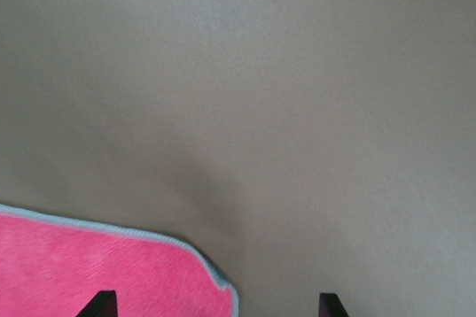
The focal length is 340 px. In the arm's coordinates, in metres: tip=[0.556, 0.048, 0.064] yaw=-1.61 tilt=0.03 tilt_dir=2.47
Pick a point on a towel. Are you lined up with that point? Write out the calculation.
Towel: at (32, 267)
Spot straight below the gripper: (228, 255)
Offset right in the image ≈ -0.130 m
Offset up in the image ≈ -0.008 m
Image right, in the arm's axes = (cos(yaw), sin(yaw)) = (cos(-1.61), sin(-1.61)) = (-0.039, -0.999)
Image up, in the arm's axes = (-sin(yaw), cos(yaw)) = (0.999, -0.039)
Move = offset right · image right + offset up · image up = -0.130 · (-0.039, -0.999) + (-0.008) · (0.999, -0.039) = (-0.003, 0.130) m
Target = tip + move = (0.556, 0.048) + (-0.003, 0.130) = (0.553, 0.178) m
Distance to move = √((-0.003)² + 0.130²) = 0.130 m
Lined up (within 0.02 m)? 0.130 ≥ 0.02, so no
